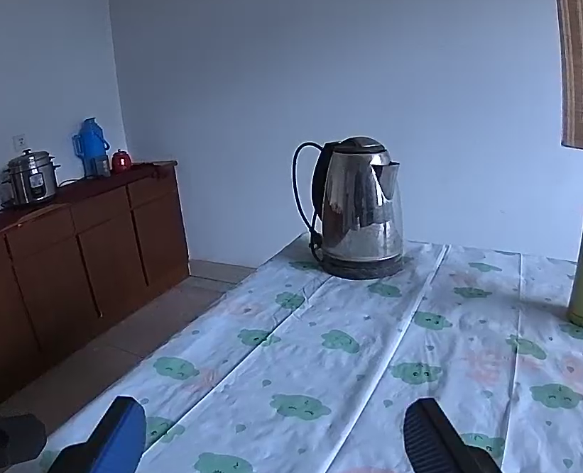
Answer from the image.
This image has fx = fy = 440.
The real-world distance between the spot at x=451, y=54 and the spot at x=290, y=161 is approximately 1.0 m.
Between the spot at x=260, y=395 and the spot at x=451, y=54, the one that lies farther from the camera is the spot at x=451, y=54.
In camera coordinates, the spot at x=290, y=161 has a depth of 2.3 m.
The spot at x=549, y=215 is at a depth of 1.8 m.
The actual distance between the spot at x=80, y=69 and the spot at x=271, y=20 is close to 1.3 m.
